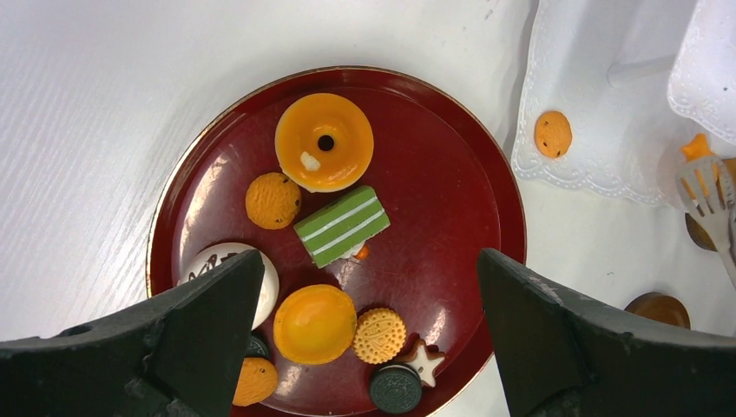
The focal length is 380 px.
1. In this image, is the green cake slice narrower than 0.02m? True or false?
false
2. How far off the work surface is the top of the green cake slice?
0.032m
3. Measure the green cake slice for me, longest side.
0.064m
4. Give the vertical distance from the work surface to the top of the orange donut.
0.036m
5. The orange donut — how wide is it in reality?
0.069m
